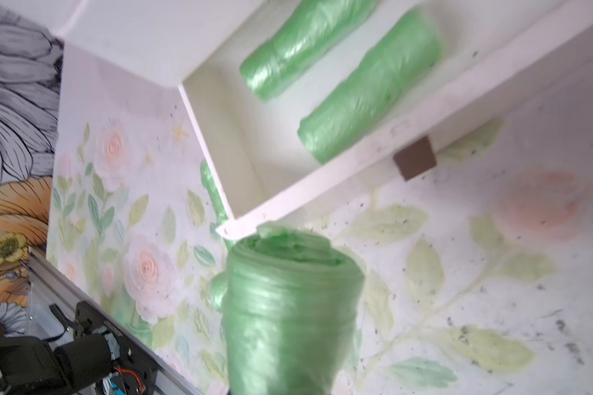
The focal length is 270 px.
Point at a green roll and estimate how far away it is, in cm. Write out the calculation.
Location: (336, 5)
Edges: (291, 15), (326, 51)
Span in the image = sqrt((326 - 291)^2 + (51 - 15)^2) = 50 px
True span: about 3.5 cm
Distance = focal length * true span / span in the image = 270 * 3.5 / 50 = 18.9 cm
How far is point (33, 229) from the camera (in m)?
0.539
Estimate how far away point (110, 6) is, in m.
0.147
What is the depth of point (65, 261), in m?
0.478
